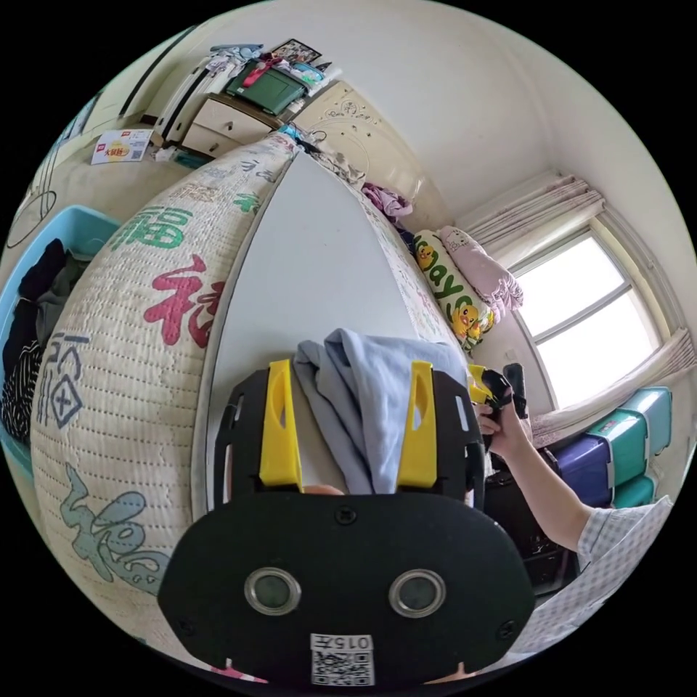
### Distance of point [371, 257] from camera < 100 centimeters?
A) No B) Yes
B)

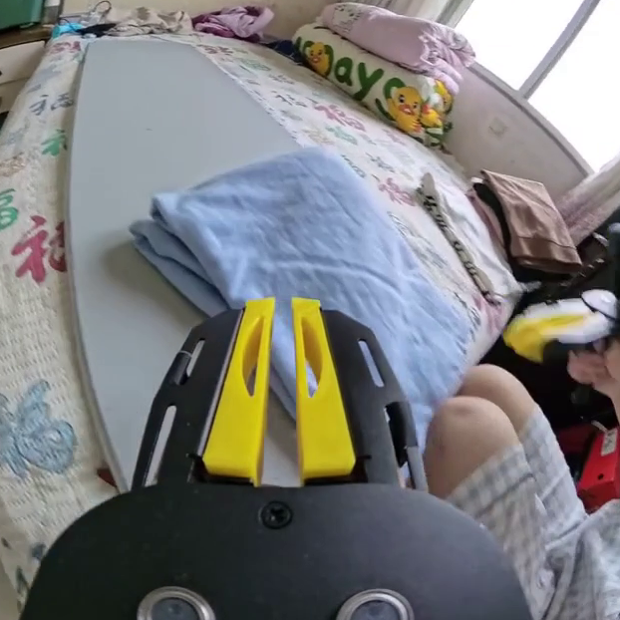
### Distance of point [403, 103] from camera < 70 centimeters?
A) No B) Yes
A)

